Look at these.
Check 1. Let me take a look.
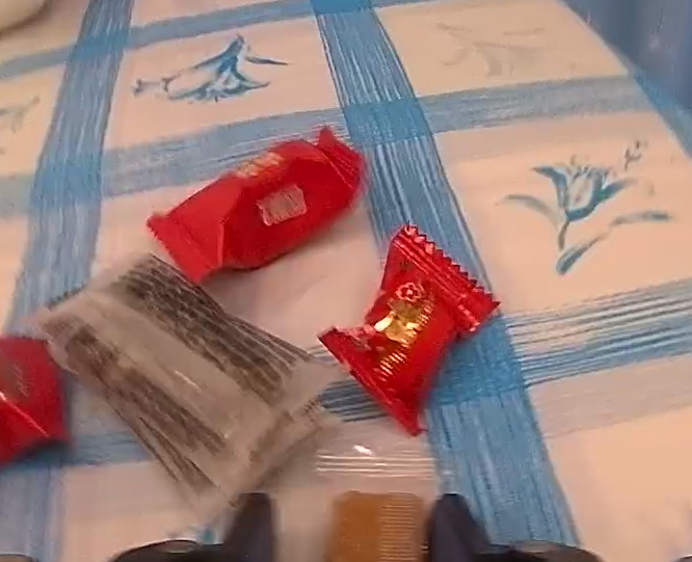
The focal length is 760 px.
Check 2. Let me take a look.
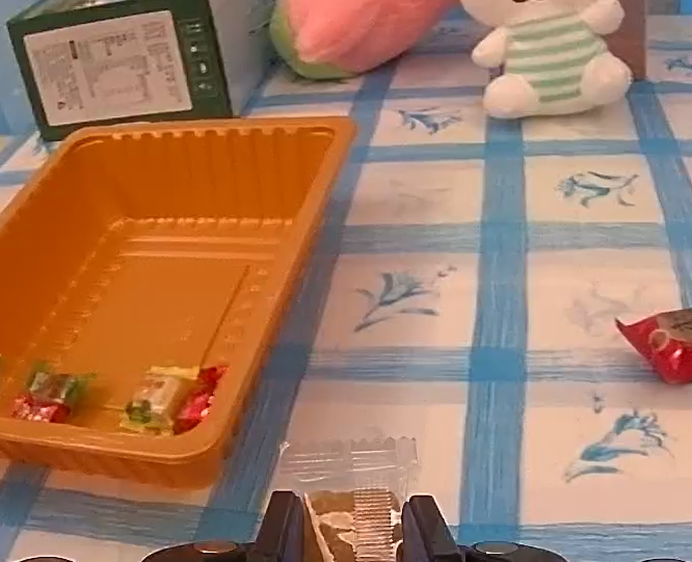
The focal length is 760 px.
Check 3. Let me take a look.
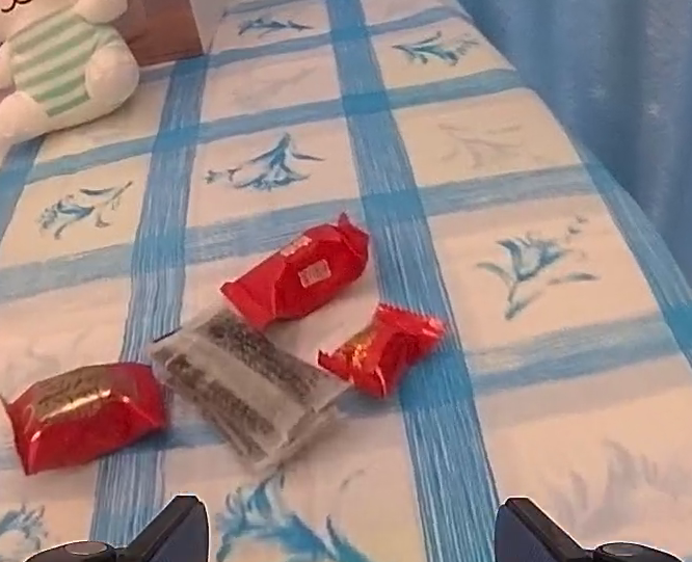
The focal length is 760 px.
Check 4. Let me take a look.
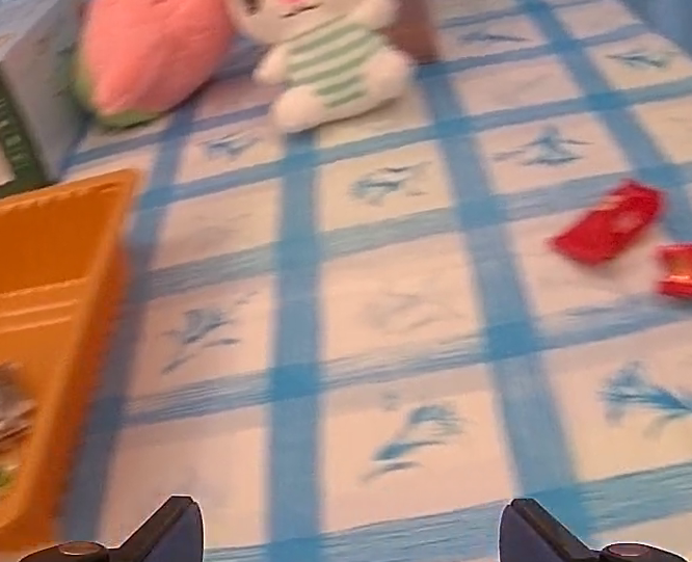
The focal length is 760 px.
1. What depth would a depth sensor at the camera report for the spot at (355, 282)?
Approx. 46.6 centimeters.
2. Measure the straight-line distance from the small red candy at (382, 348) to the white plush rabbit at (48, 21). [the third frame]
Approx. 33.4 centimeters.
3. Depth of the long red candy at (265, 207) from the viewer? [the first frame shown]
Approx. 22.8 centimeters.
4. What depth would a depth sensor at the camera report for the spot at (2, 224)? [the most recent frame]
Approx. 51.1 centimeters.
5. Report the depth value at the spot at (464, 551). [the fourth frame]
Approx. 31.3 centimeters.
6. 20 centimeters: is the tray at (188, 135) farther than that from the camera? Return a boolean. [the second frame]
True
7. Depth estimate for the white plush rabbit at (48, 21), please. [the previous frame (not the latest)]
Approx. 46.7 centimeters.
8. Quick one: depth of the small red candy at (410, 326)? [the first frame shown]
Approx. 19.7 centimeters.
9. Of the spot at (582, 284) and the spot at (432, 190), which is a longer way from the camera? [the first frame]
The spot at (432, 190).
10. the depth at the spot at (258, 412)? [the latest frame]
Approx. 40.4 centimeters.
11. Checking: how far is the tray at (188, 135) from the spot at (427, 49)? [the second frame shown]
Approx. 33.4 centimeters.
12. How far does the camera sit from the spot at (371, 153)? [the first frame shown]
Approx. 27.0 centimeters.
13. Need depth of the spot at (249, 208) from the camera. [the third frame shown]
Approx. 40.5 centimeters.
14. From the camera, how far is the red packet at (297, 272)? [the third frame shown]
Approx. 33.5 centimeters.
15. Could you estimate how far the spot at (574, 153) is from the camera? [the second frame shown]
Approx. 54.6 centimeters.
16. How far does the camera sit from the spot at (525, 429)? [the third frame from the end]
Approx. 35.9 centimeters.
